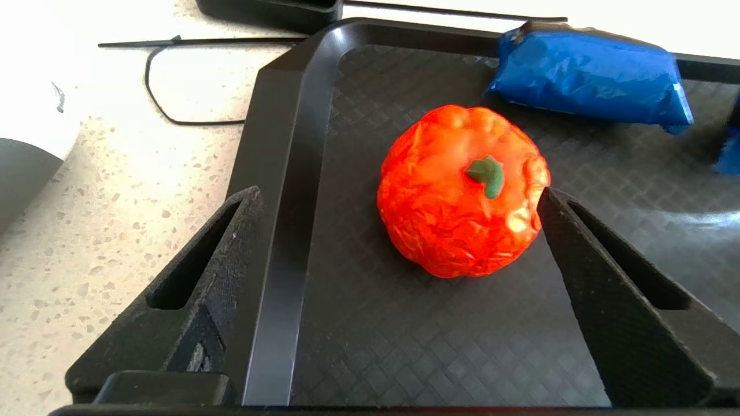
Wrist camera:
(1) Find the true width of the orange-red pepper-like fruit.
A. 5.1 cm B. 3.3 cm C. 7.9 cm
Solution: C. 7.9 cm
(2) What's the camera depth reading for the blue packet @ 589,73?
A. 175.7 cm B. 43.0 cm C. 86.9 cm D. 21.3 cm
Solution: D. 21.3 cm
